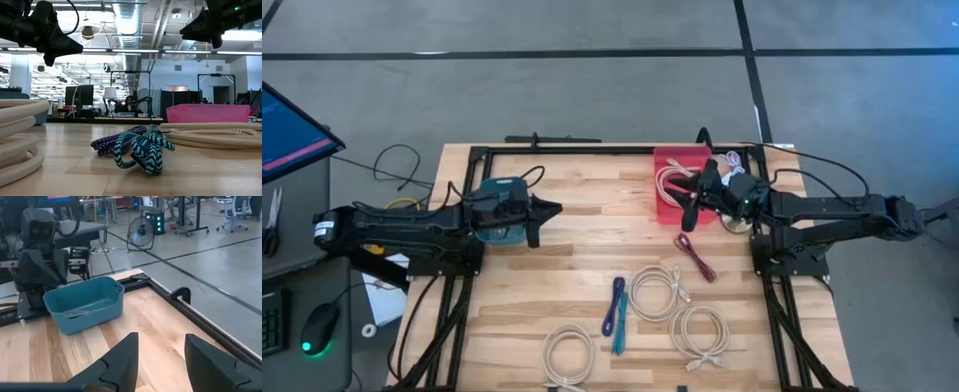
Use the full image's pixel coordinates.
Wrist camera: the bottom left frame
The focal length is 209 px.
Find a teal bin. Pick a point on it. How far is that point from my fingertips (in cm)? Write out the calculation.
Where the fingertips would meet: pixel (163, 342), depth ≈ 10.9 cm
Teal bin: pixel (84, 304), depth ≈ 64.8 cm
Ahead = object depth - fingertip depth = 64.8 - 10.9 = 53.9 cm
Right of the fingertips ≈ -19.1 cm
Down from the fingertips ≈ -2.6 cm
Straight-line distance = sqrt(ahead^2 + right^2 + down^2) = sqrt(53.9^2 + (-19.1)^2 + (-2.6)^2) = 57.2 cm
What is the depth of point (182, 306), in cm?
59.6
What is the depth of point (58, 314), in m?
0.491
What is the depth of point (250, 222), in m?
5.353
